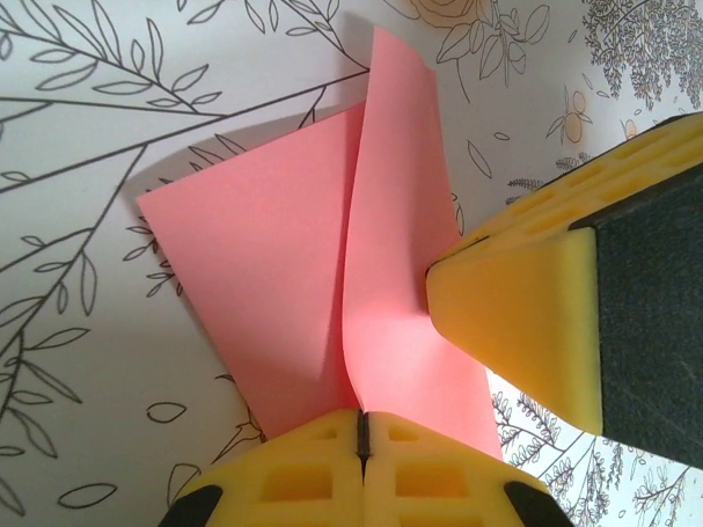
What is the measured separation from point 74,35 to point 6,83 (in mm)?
13

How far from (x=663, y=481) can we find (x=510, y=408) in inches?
4.69

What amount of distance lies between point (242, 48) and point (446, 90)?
0.06 m

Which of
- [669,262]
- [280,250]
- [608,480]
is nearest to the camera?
[669,262]

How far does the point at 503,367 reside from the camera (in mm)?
85

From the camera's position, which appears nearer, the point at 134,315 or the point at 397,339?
the point at 134,315

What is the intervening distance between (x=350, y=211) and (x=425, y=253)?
0.02 metres

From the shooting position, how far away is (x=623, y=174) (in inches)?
3.30

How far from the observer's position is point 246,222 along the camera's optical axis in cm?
8.3

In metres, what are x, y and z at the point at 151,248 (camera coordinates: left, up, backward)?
(0.033, 0.003, -0.075)

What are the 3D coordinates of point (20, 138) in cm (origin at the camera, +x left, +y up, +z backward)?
(4.8, 1.8, -6.5)

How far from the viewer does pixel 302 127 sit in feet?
0.30

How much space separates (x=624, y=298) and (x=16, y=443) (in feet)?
0.30

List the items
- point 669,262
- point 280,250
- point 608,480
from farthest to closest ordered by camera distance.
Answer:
point 608,480
point 280,250
point 669,262

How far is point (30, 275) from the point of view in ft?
0.21

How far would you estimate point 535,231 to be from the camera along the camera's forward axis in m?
0.08

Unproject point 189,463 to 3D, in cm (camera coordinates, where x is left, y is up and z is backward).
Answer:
(2.8, -3.5, -7.7)

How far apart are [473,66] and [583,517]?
151 millimetres

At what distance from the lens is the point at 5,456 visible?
6.3cm

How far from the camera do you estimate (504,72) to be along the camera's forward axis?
0.14m

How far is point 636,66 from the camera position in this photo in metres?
0.19

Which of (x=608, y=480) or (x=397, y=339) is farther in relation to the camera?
(x=608, y=480)

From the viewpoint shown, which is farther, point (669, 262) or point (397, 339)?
point (397, 339)
